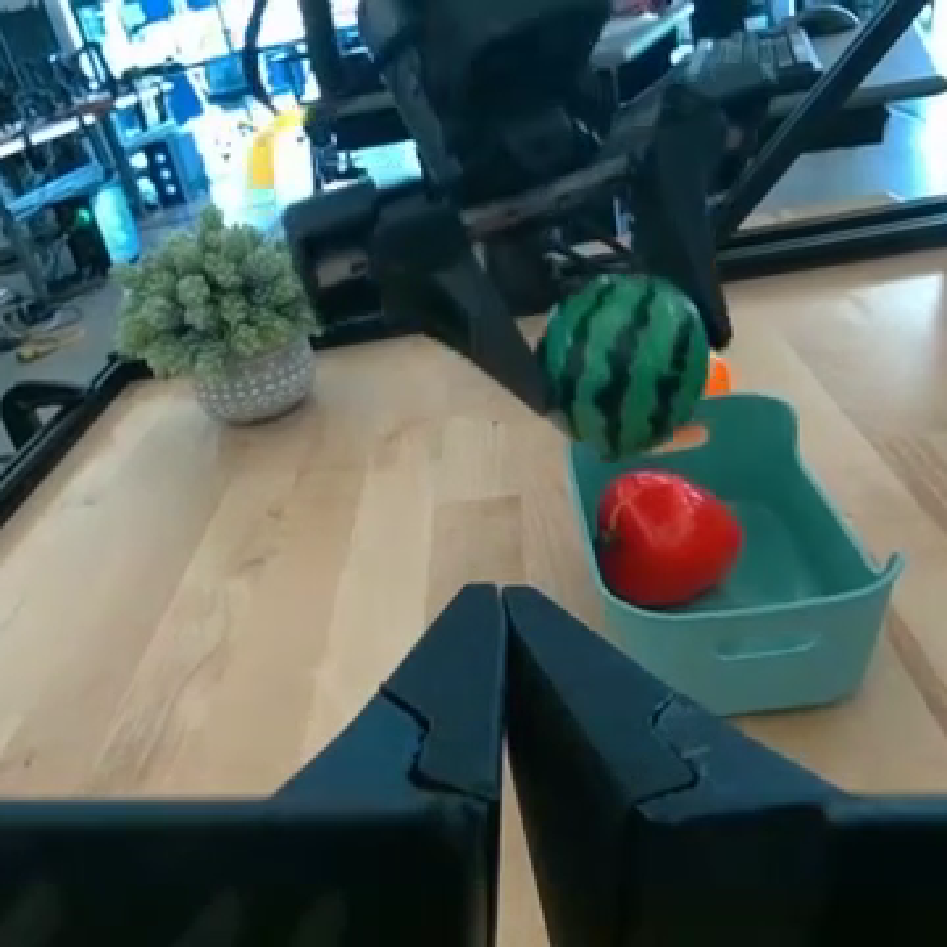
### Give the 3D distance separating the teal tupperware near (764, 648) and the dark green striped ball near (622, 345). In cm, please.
~11.4 centimetres

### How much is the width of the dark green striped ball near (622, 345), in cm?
roughly 5.1 centimetres

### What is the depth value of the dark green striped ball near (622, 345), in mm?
264 millimetres, roughly.

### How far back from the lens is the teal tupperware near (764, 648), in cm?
28.7 centimetres or so.

